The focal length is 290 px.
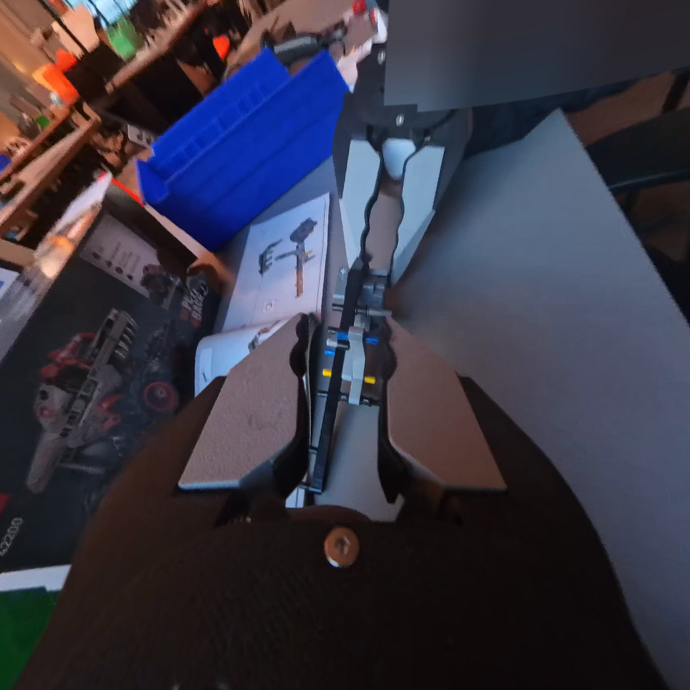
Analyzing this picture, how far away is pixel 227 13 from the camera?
316.0 centimetres

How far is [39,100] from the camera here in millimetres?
3774

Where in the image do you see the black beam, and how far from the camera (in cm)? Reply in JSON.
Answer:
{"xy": [328, 429], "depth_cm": 19.6}

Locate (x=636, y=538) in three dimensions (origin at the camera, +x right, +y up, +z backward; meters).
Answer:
(0.135, -0.090, -0.134)

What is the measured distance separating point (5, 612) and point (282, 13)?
168.3cm

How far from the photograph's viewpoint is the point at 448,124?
19.9cm

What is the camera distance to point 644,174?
0.297 meters

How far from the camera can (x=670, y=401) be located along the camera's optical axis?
0.151 meters

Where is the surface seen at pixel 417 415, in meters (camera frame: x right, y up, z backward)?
(0.020, -0.019, -0.080)

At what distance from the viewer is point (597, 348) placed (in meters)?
0.175

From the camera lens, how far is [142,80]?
2.392 m

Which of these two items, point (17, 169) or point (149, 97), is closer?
point (149, 97)

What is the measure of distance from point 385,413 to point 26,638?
0.242 meters

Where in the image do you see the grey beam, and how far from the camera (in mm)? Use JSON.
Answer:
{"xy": [354, 366], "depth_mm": 192}

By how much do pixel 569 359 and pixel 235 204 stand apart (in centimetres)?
41.4

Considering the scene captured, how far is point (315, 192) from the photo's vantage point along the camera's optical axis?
15.39 inches

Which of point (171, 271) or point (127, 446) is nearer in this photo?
point (127, 446)

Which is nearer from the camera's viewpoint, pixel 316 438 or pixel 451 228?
pixel 316 438

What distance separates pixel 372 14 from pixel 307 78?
0.435m

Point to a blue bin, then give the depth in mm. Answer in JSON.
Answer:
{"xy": [242, 149], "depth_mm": 357}
